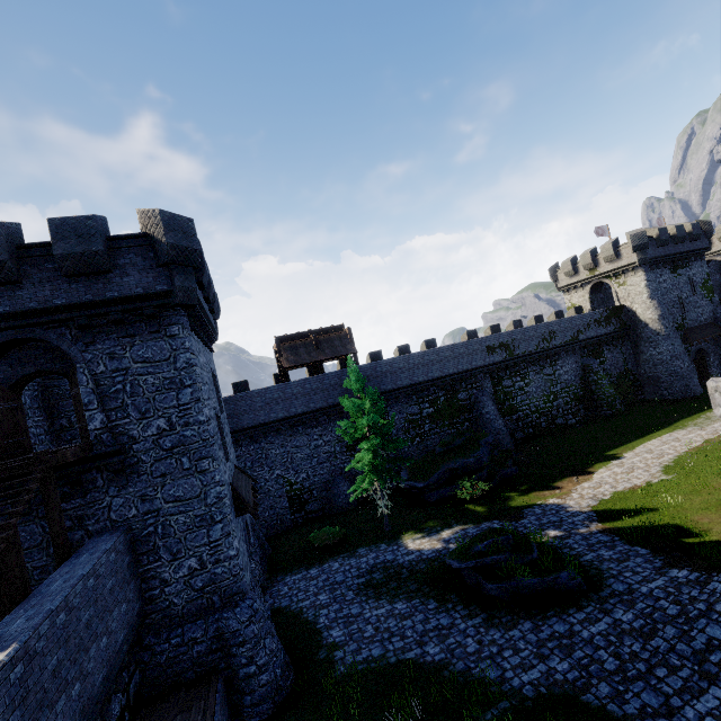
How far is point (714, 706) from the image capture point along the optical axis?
8586 millimetres

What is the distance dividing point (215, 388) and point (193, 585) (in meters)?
9.01

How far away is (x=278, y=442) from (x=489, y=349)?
796 inches

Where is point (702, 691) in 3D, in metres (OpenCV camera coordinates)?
(8.49, 8.21, 8.95)

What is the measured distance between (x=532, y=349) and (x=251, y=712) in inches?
1290

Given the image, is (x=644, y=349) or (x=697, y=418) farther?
(x=644, y=349)

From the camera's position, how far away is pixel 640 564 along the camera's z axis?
13578 mm

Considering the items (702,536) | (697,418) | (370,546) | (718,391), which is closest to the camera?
(702,536)

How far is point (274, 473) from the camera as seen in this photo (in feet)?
88.7

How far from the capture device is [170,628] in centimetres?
1212

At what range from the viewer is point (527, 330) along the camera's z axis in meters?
34.5

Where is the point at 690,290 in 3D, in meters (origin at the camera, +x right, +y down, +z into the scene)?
(34.73, -7.42, 38.00)

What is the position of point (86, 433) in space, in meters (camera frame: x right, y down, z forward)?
(-9.43, 2.50, 12.39)

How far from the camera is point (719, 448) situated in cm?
2181

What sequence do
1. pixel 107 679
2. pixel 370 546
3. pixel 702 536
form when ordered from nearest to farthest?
pixel 107 679 → pixel 702 536 → pixel 370 546

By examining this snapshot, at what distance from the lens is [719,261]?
5225 centimetres

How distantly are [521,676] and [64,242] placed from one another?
1910 centimetres

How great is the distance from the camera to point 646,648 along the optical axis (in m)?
10.3

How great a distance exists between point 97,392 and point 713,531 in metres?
24.1

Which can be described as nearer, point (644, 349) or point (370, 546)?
point (370, 546)

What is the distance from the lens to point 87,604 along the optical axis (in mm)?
8617

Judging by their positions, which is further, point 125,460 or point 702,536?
point 702,536

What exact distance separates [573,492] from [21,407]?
26.4m
